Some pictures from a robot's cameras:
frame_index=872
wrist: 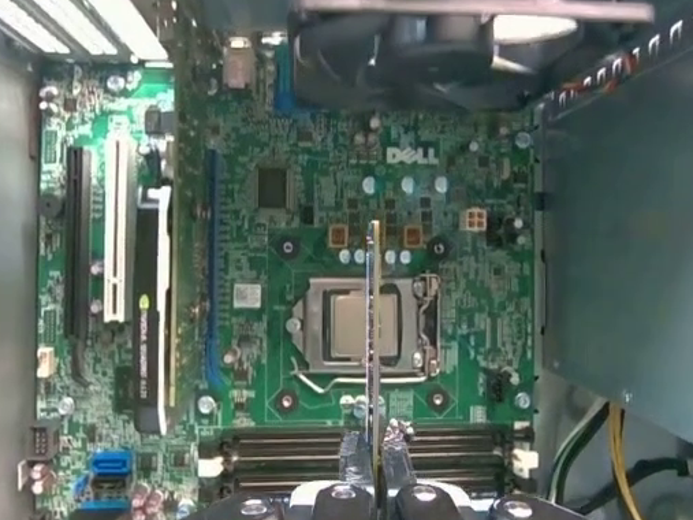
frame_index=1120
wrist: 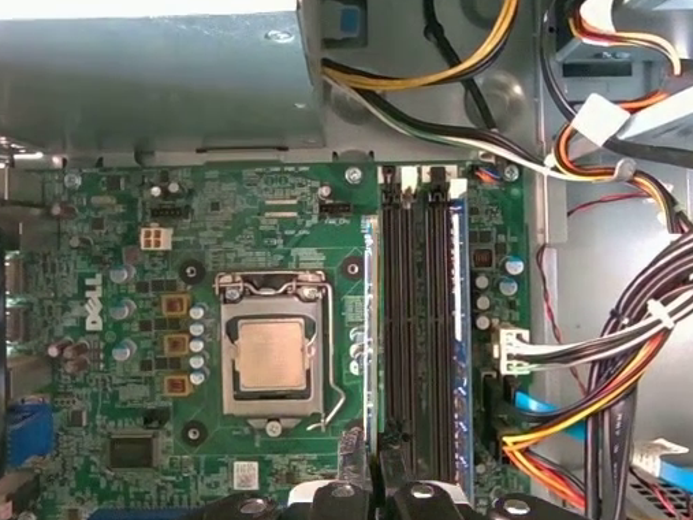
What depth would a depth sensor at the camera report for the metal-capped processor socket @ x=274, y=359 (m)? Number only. 0.249
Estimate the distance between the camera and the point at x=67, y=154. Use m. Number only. 0.261
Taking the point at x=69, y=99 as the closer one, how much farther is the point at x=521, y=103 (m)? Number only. 0.094
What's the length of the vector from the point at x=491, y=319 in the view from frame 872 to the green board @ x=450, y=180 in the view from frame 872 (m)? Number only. 0.074
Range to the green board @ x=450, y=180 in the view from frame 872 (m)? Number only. 0.274
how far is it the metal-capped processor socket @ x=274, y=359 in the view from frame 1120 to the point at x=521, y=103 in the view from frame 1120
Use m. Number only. 0.172
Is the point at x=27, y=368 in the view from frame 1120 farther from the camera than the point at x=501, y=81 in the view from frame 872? yes
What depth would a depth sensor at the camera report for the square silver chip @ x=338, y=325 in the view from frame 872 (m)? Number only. 0.265
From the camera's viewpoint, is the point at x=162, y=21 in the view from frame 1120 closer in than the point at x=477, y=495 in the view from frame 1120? yes
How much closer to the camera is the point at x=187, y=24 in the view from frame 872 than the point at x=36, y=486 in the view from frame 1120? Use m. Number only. 0.048
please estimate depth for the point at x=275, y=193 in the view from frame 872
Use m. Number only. 0.266
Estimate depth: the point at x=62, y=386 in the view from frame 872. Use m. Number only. 0.259
